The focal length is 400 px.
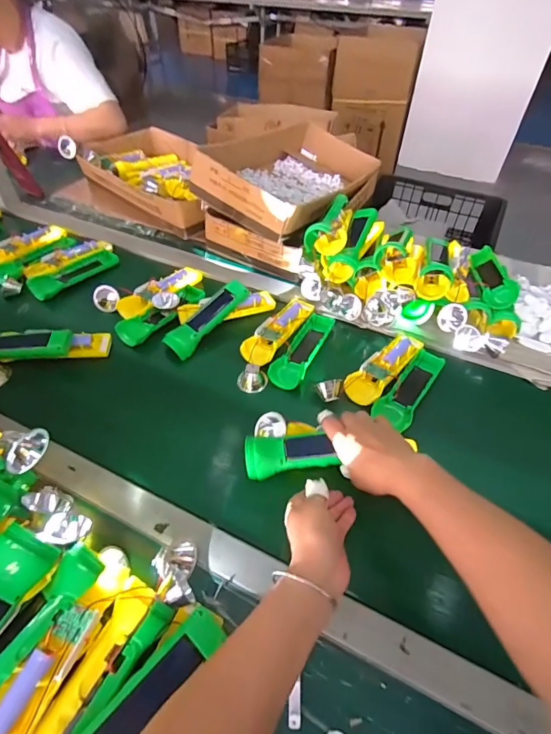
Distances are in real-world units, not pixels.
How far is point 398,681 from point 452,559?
13.4cm

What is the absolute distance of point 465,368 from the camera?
2.119ft

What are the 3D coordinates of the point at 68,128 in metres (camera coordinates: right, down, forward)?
(-0.548, -0.634, 1.051)

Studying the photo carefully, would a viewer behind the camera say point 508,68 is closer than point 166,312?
No

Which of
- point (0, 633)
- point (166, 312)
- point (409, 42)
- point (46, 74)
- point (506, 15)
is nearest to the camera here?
point (0, 633)

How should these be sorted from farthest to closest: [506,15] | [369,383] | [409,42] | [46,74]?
[409,42], [506,15], [46,74], [369,383]

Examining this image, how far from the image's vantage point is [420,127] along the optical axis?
2.331 meters

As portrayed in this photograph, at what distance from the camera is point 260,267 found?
76.3 centimetres

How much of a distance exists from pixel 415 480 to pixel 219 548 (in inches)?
8.62

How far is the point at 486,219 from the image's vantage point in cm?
121.0

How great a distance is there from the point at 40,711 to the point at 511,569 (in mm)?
360

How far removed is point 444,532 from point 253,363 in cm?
34.9

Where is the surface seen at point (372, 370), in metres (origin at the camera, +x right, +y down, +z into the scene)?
(0.140, 0.005, 0.576)

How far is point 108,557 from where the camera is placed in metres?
0.385

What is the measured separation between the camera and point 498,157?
2.242 metres

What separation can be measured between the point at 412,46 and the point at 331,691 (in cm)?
270.7

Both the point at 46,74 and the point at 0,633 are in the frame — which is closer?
the point at 0,633

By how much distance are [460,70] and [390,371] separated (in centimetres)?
227.7

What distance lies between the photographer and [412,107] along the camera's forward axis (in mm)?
2269

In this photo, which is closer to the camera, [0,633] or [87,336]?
[0,633]

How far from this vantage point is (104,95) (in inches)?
42.27

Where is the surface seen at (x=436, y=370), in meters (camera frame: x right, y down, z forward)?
(0.240, 0.006, 0.591)

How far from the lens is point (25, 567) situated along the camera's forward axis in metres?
0.322
